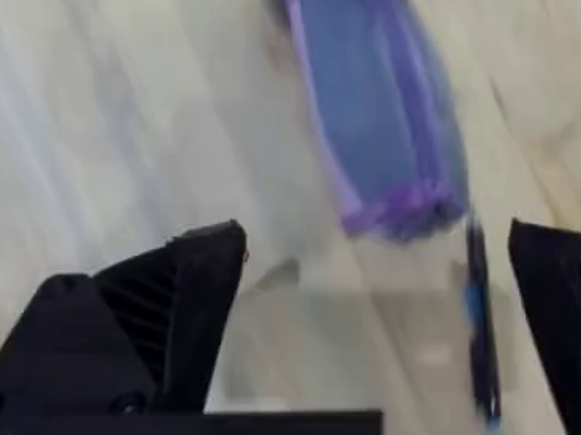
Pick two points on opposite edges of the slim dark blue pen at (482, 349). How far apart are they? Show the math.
Real size ≈ 13.8 cm
Edges: (470, 216), (489, 427)
Apparent size = √((489 - 470)² + (427 - 216)²) = 212 px
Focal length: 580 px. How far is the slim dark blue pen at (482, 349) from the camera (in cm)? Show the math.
Distance = focal length · real size / apparent size = 580 · 13.8 / 212 = 37.8 cm
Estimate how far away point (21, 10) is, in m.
0.380
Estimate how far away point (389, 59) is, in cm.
30.7
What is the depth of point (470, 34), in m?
0.407
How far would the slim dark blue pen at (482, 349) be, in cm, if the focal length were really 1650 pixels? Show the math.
Distance = focal length · real size / apparent size = 1650 · 13.8 / 212 = 107.4 cm
